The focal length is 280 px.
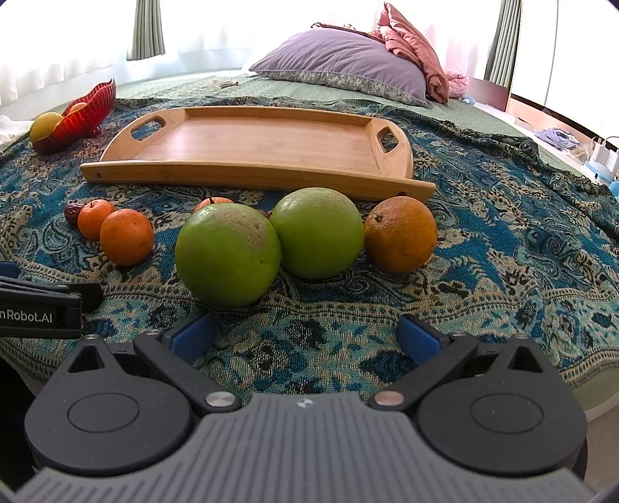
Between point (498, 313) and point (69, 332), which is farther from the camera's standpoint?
point (498, 313)

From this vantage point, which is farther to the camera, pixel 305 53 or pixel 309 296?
pixel 305 53

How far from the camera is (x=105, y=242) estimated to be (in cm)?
16.0

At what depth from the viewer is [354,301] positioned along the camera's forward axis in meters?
0.16

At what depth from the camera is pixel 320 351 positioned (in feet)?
0.43

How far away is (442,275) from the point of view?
0.604 feet

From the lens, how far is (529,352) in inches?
2.44

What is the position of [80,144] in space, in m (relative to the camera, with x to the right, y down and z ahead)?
(-0.388, -0.175, 0.362)

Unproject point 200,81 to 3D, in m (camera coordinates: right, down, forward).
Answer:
(-0.418, -0.653, 0.959)

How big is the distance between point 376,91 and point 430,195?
29.33 inches

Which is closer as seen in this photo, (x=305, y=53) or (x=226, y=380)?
(x=226, y=380)

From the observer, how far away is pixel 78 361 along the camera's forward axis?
6.0cm

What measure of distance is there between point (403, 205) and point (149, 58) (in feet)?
6.59

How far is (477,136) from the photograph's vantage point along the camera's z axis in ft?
1.57

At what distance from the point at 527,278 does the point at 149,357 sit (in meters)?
0.22

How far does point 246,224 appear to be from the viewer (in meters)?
0.14

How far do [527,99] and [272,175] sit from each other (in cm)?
160.5

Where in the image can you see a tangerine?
(215, 200)

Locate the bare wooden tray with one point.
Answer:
(271,143)
